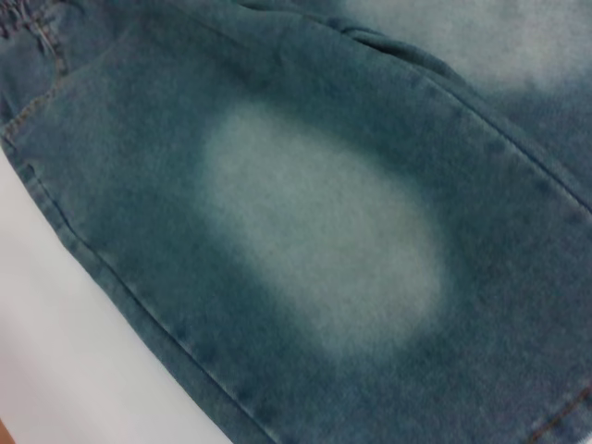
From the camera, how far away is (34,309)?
35.2cm

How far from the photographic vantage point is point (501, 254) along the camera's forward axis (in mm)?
280

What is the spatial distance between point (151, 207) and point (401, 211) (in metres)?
0.156

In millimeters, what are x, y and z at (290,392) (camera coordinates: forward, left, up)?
(285, 6, -86)

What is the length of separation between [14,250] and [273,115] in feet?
0.639

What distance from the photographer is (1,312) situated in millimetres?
358

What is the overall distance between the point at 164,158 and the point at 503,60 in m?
0.213

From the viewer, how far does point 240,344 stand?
30.2 cm

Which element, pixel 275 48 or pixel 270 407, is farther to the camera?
pixel 275 48

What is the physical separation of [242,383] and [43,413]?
123 millimetres

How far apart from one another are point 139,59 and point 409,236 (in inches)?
9.16

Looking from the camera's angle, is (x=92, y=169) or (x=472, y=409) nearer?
(x=472, y=409)

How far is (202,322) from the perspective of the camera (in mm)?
312

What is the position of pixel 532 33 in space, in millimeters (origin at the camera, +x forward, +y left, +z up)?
(318, -129, 107)

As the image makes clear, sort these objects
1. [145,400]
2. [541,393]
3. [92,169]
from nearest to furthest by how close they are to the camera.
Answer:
[541,393] < [145,400] < [92,169]

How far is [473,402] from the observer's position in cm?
26.0

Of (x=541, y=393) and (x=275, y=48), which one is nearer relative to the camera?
(x=541, y=393)

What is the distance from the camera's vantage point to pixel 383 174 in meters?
0.314

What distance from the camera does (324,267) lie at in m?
0.306

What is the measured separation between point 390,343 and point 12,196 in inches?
11.13

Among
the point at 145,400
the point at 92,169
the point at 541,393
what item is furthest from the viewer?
the point at 92,169

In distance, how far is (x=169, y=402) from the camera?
303mm

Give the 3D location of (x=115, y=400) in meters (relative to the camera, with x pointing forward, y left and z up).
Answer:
(0.313, 0.104, -0.098)
